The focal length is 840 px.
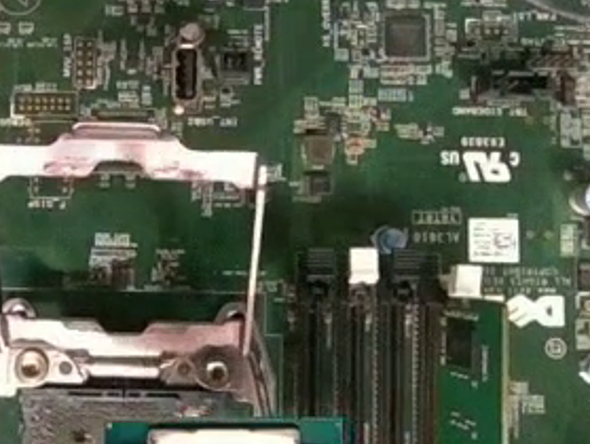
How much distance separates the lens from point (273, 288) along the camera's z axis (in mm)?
218

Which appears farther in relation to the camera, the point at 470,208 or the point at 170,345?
the point at 470,208

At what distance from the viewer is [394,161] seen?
0.223 metres

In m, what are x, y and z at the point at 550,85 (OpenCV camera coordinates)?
(0.065, -0.035, 0.227)

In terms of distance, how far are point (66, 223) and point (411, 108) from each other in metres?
0.094

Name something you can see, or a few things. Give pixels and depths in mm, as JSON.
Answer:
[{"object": "cpu cover", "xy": [119, 161], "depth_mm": 213}]

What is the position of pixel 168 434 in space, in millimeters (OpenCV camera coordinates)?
(-24, 40, 158)

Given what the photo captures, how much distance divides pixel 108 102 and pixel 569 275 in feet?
0.418

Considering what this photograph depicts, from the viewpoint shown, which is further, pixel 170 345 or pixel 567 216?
pixel 567 216

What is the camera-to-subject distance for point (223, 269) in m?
0.216

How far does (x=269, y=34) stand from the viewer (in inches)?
8.68

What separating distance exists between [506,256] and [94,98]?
0.114m

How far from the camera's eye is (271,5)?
8.69 inches

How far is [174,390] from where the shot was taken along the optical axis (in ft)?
0.686

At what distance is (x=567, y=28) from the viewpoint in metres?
0.231

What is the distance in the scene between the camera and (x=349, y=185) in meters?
0.222

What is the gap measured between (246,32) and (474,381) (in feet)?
0.338
